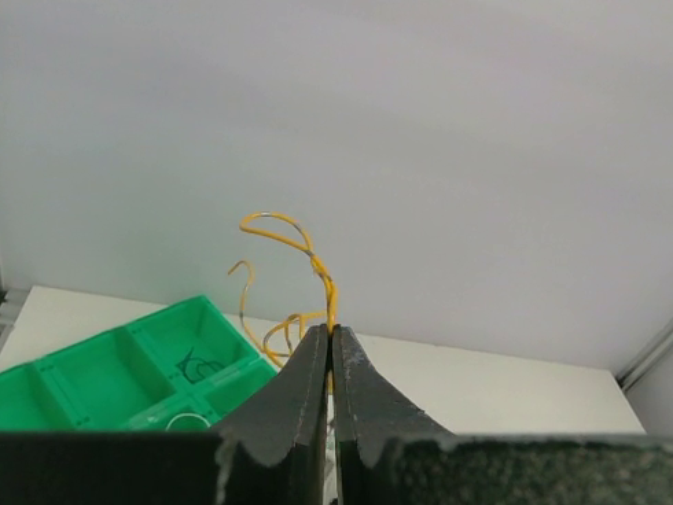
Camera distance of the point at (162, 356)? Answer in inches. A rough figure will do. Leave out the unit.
28
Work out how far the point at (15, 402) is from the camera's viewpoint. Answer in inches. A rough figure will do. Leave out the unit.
26
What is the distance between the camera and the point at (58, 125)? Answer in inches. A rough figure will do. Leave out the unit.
27
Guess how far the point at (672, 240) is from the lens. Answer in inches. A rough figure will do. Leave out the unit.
35
